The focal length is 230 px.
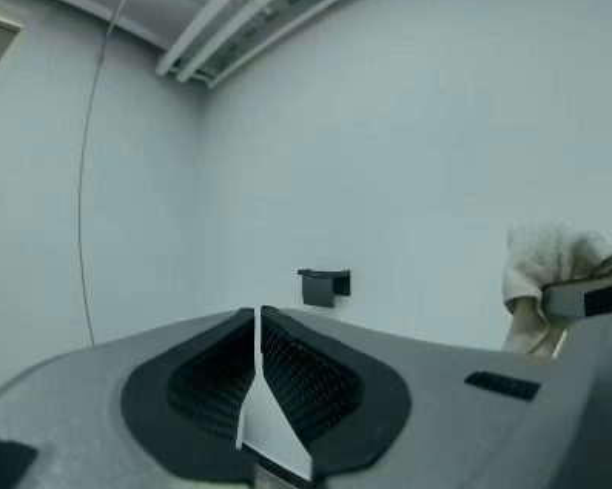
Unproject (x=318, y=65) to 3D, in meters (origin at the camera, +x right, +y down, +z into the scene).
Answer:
(0.108, -0.903, 0.992)

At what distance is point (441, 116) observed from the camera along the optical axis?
0.729 m

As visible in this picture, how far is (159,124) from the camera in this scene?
1276mm

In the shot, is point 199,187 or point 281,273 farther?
point 199,187

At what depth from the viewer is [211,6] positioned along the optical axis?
79.3 cm

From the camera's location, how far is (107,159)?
3.331 ft

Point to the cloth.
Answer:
(551, 263)

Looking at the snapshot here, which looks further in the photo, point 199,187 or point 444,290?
point 199,187

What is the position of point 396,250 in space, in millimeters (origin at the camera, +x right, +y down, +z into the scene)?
(317, 27, 833)

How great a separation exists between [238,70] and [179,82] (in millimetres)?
528

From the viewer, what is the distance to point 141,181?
1.205 meters

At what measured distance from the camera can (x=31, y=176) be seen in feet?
2.184

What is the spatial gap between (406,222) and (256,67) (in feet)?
4.397

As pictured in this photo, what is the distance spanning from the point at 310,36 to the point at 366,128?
0.736m

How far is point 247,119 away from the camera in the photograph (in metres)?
1.256

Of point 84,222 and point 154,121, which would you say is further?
point 154,121

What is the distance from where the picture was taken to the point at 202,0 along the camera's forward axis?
3.126ft

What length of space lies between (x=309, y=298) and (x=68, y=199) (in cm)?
136.9
